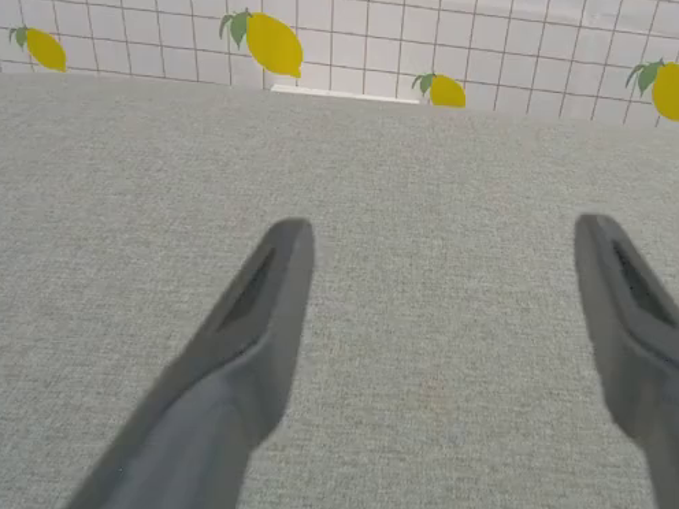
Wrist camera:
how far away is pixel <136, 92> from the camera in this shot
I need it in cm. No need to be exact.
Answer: 45 centimeters.
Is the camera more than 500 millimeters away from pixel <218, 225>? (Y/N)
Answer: N.
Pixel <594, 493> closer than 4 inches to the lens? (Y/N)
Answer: N.
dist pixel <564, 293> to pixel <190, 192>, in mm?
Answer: 186 millimeters.
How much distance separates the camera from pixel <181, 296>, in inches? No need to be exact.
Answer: 11 inches.
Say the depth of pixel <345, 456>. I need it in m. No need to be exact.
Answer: 0.22 meters.
